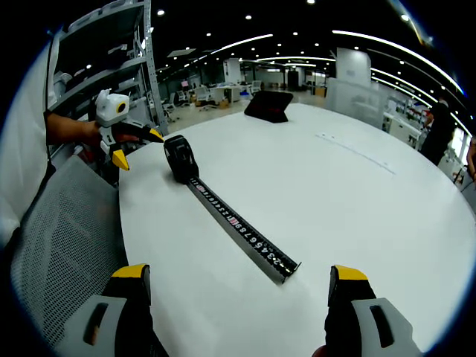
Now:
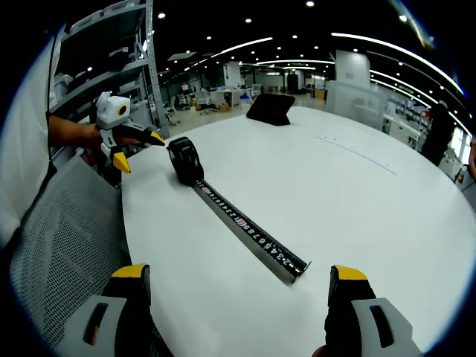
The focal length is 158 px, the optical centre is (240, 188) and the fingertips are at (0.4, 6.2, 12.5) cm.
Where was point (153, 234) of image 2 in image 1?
[148, 232]
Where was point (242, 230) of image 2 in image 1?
[233, 228]
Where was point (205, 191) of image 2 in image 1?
[199, 189]
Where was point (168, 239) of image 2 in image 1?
[163, 236]
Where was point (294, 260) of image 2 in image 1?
[284, 260]
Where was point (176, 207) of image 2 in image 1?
[171, 205]
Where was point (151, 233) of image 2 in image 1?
[146, 231]
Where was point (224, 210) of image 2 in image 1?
[218, 209]
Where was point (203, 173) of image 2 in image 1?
[198, 171]
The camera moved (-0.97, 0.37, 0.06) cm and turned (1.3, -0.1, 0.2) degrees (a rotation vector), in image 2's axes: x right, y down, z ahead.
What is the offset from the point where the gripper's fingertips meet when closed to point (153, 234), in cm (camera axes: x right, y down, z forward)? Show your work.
In image 1: (148, 232)
Lens distortion: too large to triangulate
Depth by eye ≈ 21.1 cm
Right of the camera ≈ -13.5 cm
Down from the camera ≈ 7.1 cm
Offset = (right, down, depth) - fingertips = (-13.5, 7.1, 21.1) - (0.4, 6.2, 12.5) = (-13.9, 0.9, 8.6) cm
Between the fingers? no
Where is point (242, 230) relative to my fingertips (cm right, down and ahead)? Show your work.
In image 1: (233, 228)
Lens distortion: small
With the camera's turn undone = (233, 228) rotated by (-1.3, 0.1, -0.2) degrees = (233, 232)
Disparity in x = 233 - 242 = -9 px, too small to triangulate
Depth by eye ≈ 19.9 cm
Right of the camera = (x - centre x) × depth / focal length = (242 - 240) × 19.9 / 158 = 0.3 cm
Down from the camera = (y - centre y) × depth / focal length = (230 - 188) × 19.9 / 158 = 5.3 cm
Offset = (right, down, depth) - fingertips = (0.3, 5.3, 19.9) - (0.4, 6.2, 12.5) = (-0.1, -0.9, 7.4) cm
Between the fingers? no
